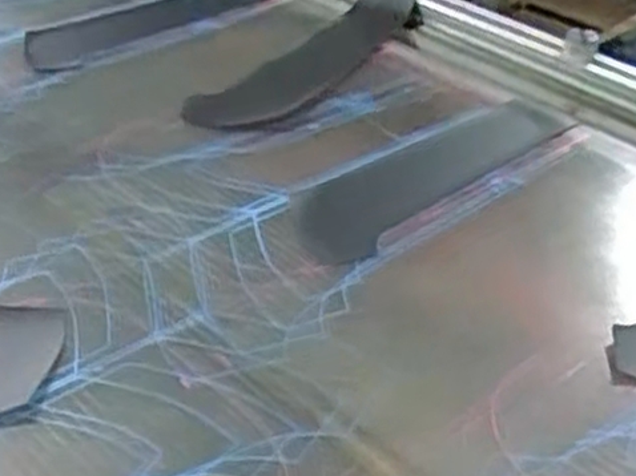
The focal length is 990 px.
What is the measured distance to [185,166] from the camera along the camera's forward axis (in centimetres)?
96.4

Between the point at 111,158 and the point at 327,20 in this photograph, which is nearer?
the point at 111,158

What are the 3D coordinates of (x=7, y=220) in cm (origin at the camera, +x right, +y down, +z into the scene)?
(-28.6, -1.7, 89.7)

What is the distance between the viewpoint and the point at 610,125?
1.085m

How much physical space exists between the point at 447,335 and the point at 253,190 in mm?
264

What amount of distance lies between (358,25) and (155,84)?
10.25 inches

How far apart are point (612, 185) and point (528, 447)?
1.190 feet

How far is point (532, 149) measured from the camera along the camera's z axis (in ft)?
3.390

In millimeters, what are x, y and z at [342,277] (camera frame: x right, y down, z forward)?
(21, 34, 845)

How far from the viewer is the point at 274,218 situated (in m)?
0.920

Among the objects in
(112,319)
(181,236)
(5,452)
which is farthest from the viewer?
(181,236)

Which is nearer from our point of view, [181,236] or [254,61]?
[181,236]

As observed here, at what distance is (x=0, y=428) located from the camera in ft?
2.249

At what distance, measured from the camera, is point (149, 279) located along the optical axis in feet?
2.734

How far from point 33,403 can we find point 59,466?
6.1 cm

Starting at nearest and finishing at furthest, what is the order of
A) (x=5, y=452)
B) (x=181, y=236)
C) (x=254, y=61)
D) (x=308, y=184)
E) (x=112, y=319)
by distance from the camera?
(x=5, y=452)
(x=112, y=319)
(x=181, y=236)
(x=308, y=184)
(x=254, y=61)

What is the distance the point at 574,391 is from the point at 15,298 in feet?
1.463

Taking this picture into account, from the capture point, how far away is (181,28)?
4.064ft

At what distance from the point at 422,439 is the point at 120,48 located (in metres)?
0.708

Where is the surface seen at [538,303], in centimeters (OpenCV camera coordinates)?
(18.0, 5.4, 81.8)

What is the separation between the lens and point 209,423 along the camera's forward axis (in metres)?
0.710

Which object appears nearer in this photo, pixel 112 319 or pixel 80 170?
pixel 112 319

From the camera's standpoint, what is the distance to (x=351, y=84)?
3.644ft
